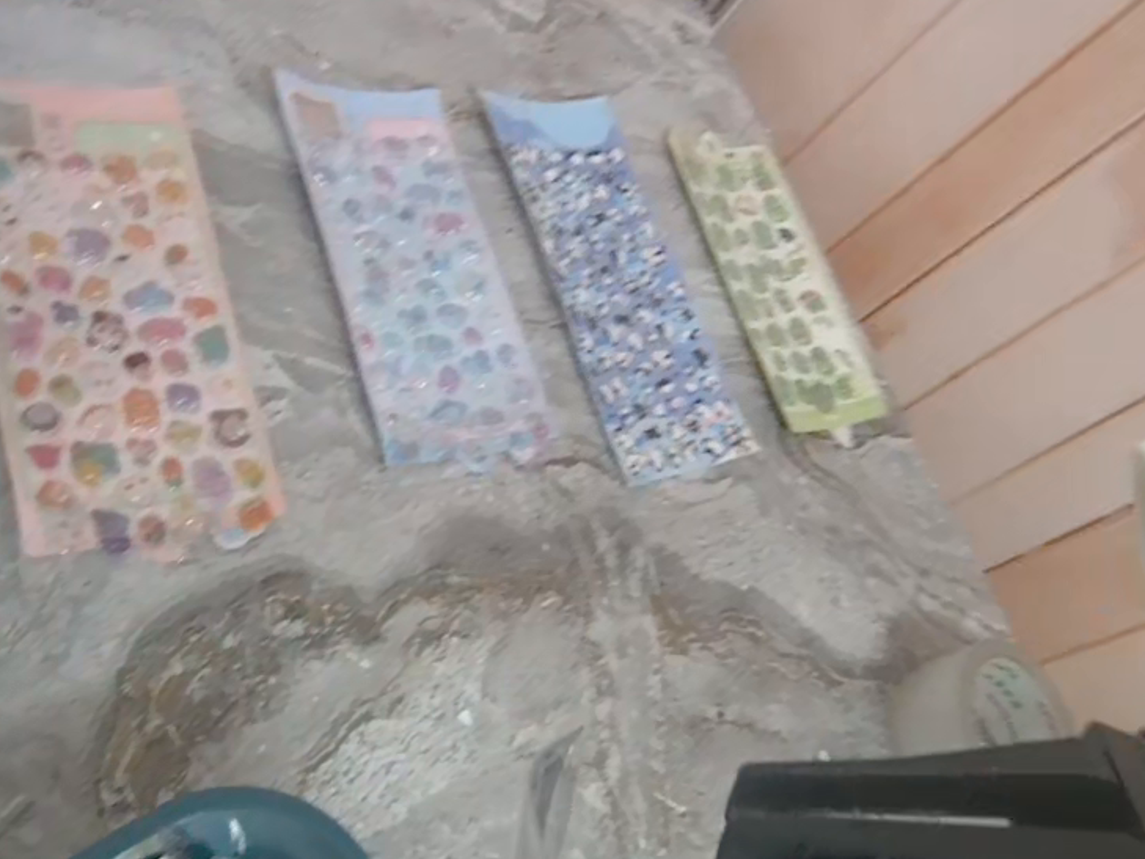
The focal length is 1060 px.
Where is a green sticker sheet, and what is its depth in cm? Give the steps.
Location: (784, 289)
Edges: (718, 137), (845, 430)
Apparent span = √((845 − 718)² + (430 − 137)²) = 319 px
Actual span ≈ 19.0 cm
Depth = focal length × actual span ÷ apparent span = 1060 × 19.0 ÷ 319 = 63.1 cm
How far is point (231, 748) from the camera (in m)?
0.365
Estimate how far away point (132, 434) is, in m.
0.387
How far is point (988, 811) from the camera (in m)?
0.209
